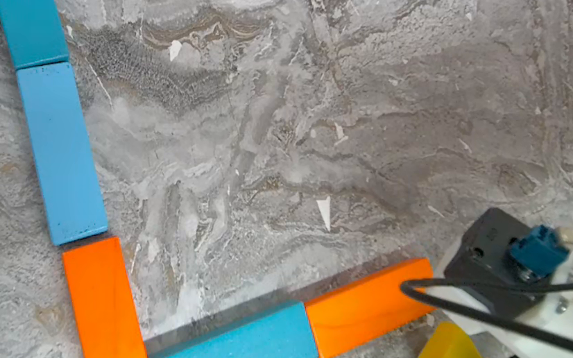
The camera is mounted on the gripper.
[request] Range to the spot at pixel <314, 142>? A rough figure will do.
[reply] About 302 millimetres.
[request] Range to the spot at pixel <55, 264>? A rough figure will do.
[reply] About 224 millimetres.
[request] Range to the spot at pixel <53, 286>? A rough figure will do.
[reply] About 223 millimetres.
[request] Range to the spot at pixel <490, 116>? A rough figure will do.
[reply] About 372 millimetres.
